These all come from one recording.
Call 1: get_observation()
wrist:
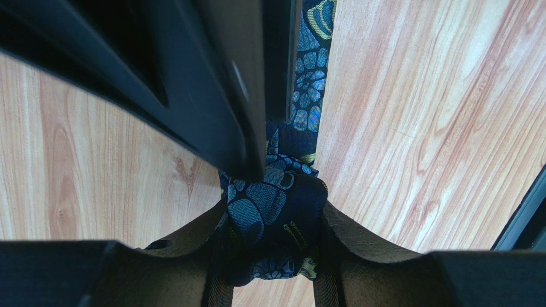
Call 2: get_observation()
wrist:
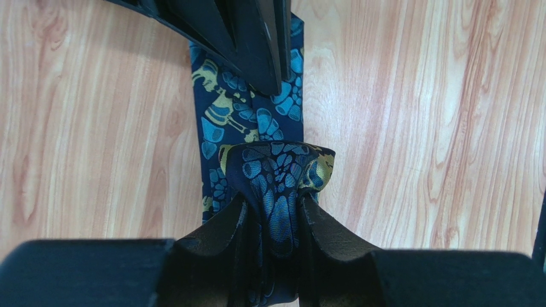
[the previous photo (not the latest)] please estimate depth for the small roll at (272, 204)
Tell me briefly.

The small roll at (272, 204) sits 0.103 meters from the camera.

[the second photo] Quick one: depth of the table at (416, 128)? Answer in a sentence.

From where the picture was taken, the table at (416, 128) is about 0.192 meters away.

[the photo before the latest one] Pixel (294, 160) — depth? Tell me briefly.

Pixel (294, 160) sits 0.110 meters from the camera.

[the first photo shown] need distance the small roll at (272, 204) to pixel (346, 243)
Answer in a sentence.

The real-world distance between the small roll at (272, 204) and pixel (346, 243) is approximately 0.035 meters.

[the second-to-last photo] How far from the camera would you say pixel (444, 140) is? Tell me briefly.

The distance between the lens and pixel (444, 140) is 0.153 meters.

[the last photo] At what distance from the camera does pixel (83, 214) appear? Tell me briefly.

The scene depth at pixel (83, 214) is 0.199 meters.

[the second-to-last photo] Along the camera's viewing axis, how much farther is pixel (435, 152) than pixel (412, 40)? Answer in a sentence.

The depth of pixel (435, 152) minus the depth of pixel (412, 40) comes out to 0.024 meters.

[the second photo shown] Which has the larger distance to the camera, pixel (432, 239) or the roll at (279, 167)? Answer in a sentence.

Given pixel (432, 239) and the roll at (279, 167), the farther one from the lens is pixel (432, 239).

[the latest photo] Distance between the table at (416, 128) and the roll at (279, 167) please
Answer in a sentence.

As the crow flies, the table at (416, 128) to the roll at (279, 167) is 0.121 meters.

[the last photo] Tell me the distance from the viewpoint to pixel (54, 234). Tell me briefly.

The camera is separated from pixel (54, 234) by 0.200 meters.

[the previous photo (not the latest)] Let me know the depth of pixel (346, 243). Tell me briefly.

Along the camera's viewing axis, pixel (346, 243) is 0.075 meters out.

